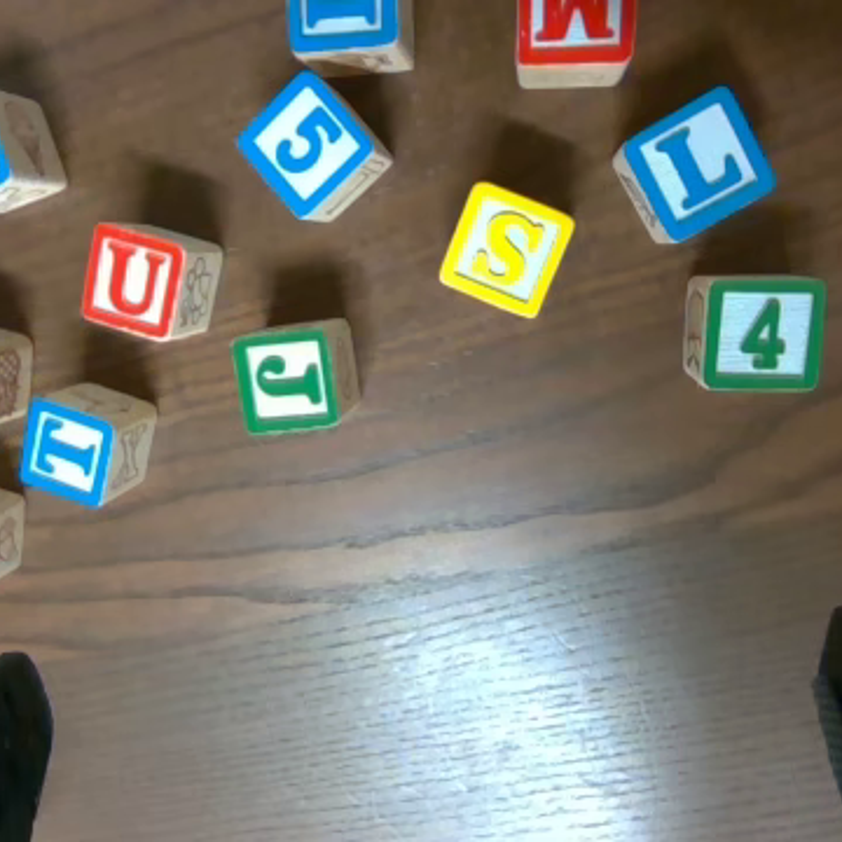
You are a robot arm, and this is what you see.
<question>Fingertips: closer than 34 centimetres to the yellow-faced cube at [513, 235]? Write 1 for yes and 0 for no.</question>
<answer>1</answer>
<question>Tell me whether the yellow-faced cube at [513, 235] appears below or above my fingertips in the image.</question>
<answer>The yellow-faced cube at [513, 235] appears above the fingertips in the image.</answer>
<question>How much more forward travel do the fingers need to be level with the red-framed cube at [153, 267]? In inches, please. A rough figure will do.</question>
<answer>Around 6 inches to go.</answer>
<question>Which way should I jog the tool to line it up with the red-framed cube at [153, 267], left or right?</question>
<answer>The answer is left.</answer>
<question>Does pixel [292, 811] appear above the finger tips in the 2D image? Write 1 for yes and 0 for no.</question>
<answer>0.</answer>
